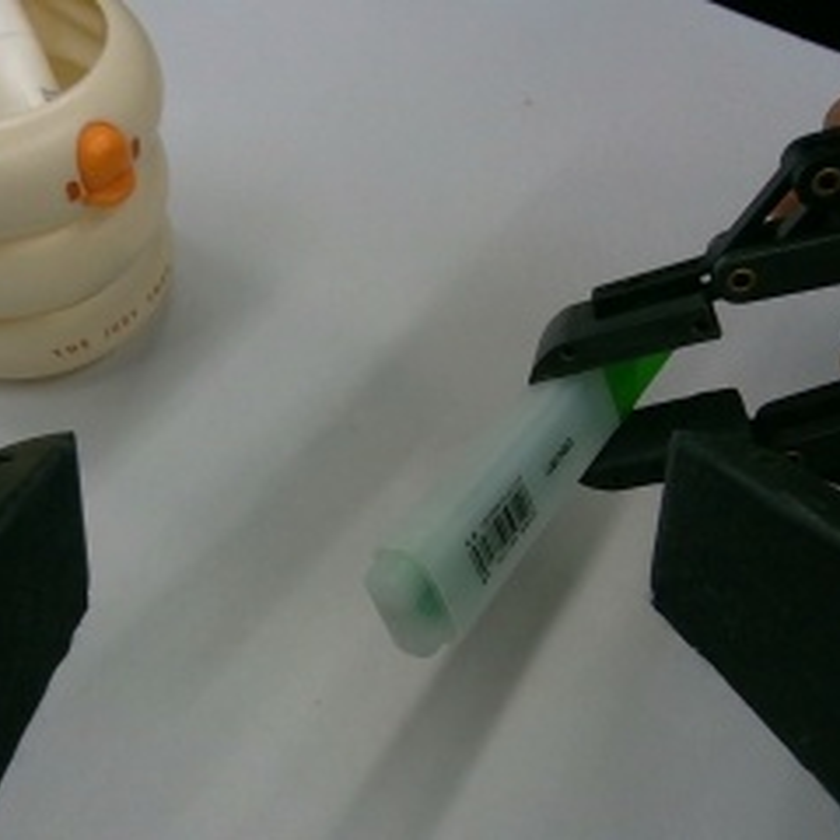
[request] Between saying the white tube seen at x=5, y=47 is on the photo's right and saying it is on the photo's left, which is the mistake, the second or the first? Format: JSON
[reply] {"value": "the first"}
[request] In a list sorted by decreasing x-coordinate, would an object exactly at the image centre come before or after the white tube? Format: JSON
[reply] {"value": "before"}
